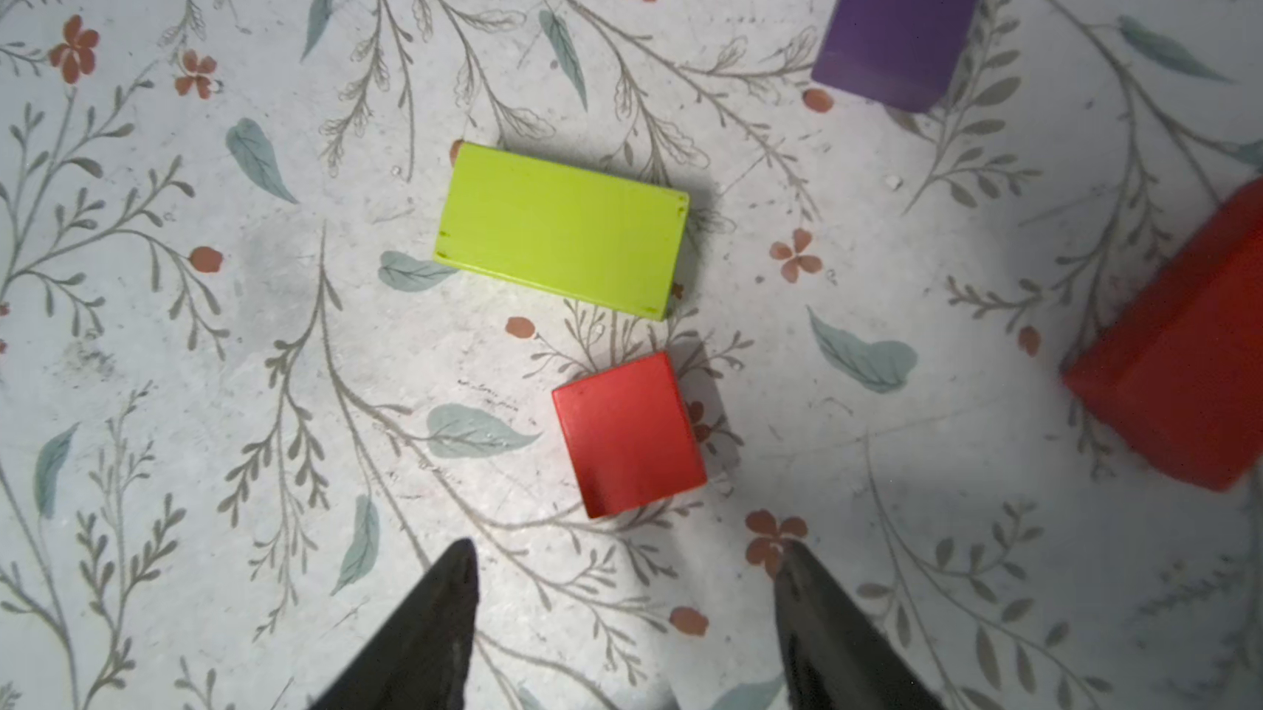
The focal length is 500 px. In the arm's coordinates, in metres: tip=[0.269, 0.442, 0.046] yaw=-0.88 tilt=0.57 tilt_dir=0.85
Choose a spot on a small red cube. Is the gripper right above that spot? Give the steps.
Small red cube: at (630, 435)
Spot straight below the gripper: (646, 508)
Offset right in the image: about -0.003 m
Offset up in the image: about 0.020 m
Image right, in the arm's axes = (cos(yaw), sin(yaw)) = (cos(-0.88), sin(-0.88)) = (0.637, -0.771)
Image up, in the arm's axes = (-sin(yaw), cos(yaw)) = (0.771, 0.637)
Move = offset right * image right + offset up * image up = -0.003 * (0.637, -0.771) + 0.020 * (0.771, 0.637) = (0.014, 0.015) m
Target = tip + move = (0.269, 0.442) + (0.014, 0.015) = (0.283, 0.457) m
Length of the move = sqrt(0.014^2 + 0.015^2) = 0.021 m
Lined up (within 0.02 m)? 0.021 >= 0.02, so no
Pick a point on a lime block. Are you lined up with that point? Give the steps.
Lime block: at (560, 229)
Spot straight below the gripper: (646, 508)
Offset right in the image: about -0.020 m
Offset up in the image: about 0.065 m
Image right, in the arm's axes = (cos(yaw), sin(yaw)) = (cos(-0.88), sin(-0.88)) = (0.637, -0.771)
Image up, in the arm's axes = (-sin(yaw), cos(yaw)) = (0.771, 0.637)
Move = offset right * image right + offset up * image up = -0.020 * (0.637, -0.771) + 0.065 * (0.771, 0.637) = (0.037, 0.057) m
Target = tip + move = (0.269, 0.442) + (0.037, 0.057) = (0.306, 0.499) m
Length of the move = sqrt(0.037^2 + 0.057^2) = 0.068 m
Lined up (within 0.02 m)? 0.068 >= 0.02, so no
